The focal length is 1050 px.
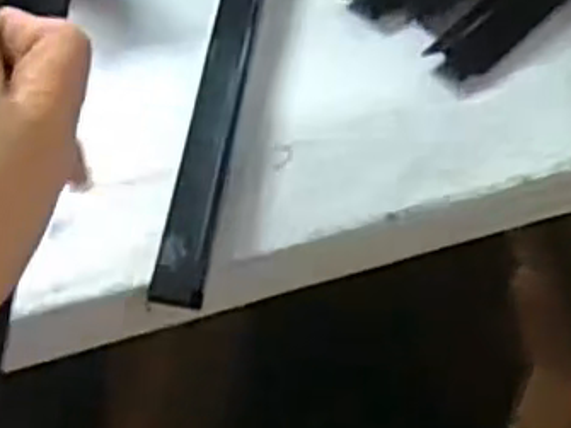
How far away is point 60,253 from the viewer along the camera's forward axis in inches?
13.99

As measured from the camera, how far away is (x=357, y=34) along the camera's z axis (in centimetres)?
42.4

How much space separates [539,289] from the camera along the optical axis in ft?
2.36

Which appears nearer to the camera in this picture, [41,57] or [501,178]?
[41,57]

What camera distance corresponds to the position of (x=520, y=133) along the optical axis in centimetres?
39.9

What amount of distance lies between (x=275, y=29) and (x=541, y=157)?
116 millimetres

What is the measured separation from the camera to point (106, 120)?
0.39 m

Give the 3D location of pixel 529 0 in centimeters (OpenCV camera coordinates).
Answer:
(9.9, -8.7, 42.9)

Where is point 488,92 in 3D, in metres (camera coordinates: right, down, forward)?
(0.078, -0.047, 0.409)

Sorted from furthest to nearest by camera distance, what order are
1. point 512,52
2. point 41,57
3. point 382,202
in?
point 512,52 > point 382,202 > point 41,57

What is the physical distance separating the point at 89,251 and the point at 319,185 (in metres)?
0.09

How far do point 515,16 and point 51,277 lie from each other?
21.2 centimetres

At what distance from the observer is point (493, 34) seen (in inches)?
16.60

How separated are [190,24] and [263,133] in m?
0.06

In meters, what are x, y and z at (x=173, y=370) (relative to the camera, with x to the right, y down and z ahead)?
(-0.084, 0.117, 0.787)

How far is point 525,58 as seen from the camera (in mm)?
420

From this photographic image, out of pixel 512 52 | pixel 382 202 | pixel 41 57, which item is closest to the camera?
pixel 41 57

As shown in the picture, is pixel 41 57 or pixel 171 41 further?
pixel 171 41

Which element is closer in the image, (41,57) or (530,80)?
(41,57)

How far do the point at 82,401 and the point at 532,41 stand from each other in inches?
20.49

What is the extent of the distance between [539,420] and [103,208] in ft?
1.43

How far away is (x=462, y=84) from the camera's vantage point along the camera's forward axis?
412 millimetres

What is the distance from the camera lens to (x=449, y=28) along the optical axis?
1.392ft
